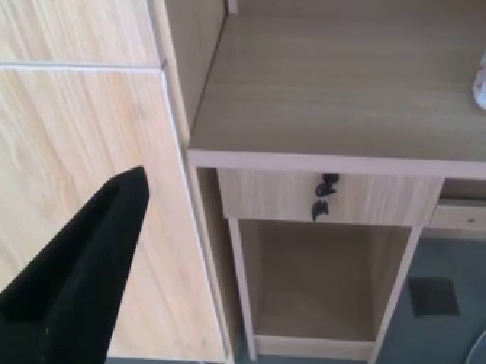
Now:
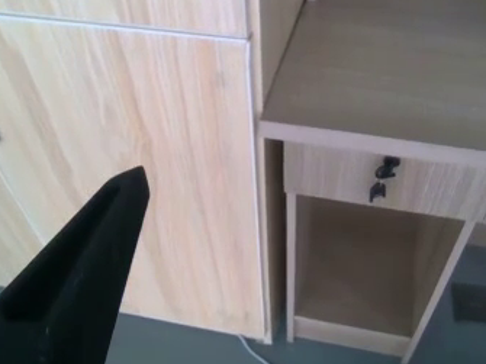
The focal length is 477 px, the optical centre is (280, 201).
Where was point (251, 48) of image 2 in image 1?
[167, 76]
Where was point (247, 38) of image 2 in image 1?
[161, 66]
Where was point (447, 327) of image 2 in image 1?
[408, 323]
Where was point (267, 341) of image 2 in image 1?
[229, 363]
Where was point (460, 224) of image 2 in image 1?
[407, 230]
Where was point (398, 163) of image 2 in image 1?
[337, 178]
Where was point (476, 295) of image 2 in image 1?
[433, 287]
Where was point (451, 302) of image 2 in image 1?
[410, 297]
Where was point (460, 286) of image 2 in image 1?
[417, 280]
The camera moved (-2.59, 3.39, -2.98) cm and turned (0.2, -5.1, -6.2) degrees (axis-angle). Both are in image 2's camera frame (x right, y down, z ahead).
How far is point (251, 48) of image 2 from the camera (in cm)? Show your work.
Same point in image 1: (167, 76)
Lens distortion: small
Corrected for the turn = (167, 76) rotated by (-0.2, 5.1, 6.2) degrees = (225, 71)
Disparity in x = 225 - 251 = -26 px
Pixels from centre = 225 - 280 = -55 px
Depth = (focal length * move right - pixels from centre * move ahead) / disparity = (477 * (-2.59) - (-55) * (-2.98)) / (-26) = (-1235.43 - 163.9) / (-26) = -1399.33 / (-26) = 53.8 cm
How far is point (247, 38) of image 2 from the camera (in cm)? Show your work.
Same point in image 1: (161, 66)
Lens distortion: small
Corrected for the turn = (161, 66) rotated by (-0.2, 5.1, 6.2) degrees = (220, 60)
Disparity in x = 220 - 247 = -27 px
Pixels from centre = 220 - 280 = -60 px
Depth = (focal length * move right - pixels from centre * move ahead) / disparity = (477 * (-2.59) - (-60) * (-2.98)) / (-27) = (-1235.43 - 178.8) / (-27) = -1414.23 / (-27) = 52.4 cm
